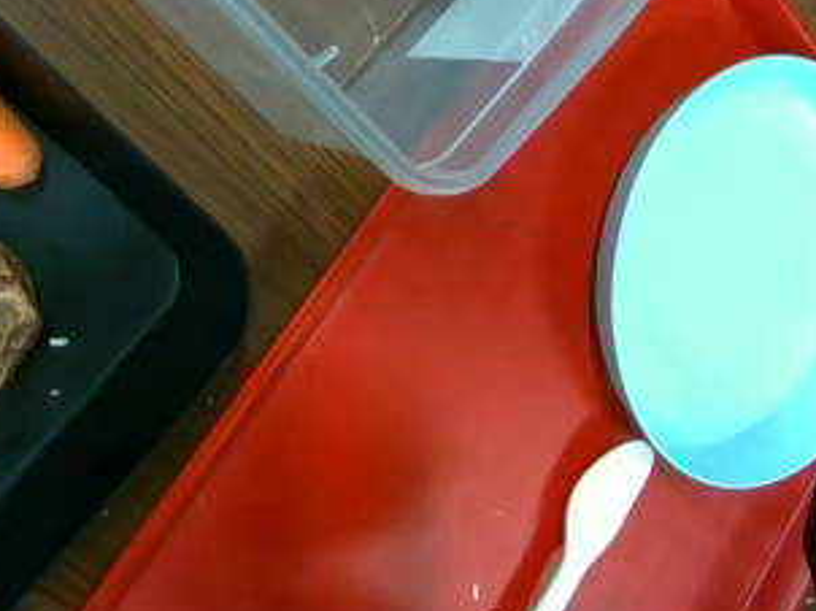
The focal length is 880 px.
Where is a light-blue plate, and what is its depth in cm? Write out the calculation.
Pixel: (752, 250)
Endpoints: (752, 60), (752, 485)
Apparent size = 485 − 60 = 425 px
True size ≈ 18.4 cm
Depth = focal length × true size ÷ apparent size = 880 × 18.4 ÷ 425 = 38.1 cm
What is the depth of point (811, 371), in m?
0.414
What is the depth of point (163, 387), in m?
0.251
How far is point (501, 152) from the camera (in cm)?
20.7
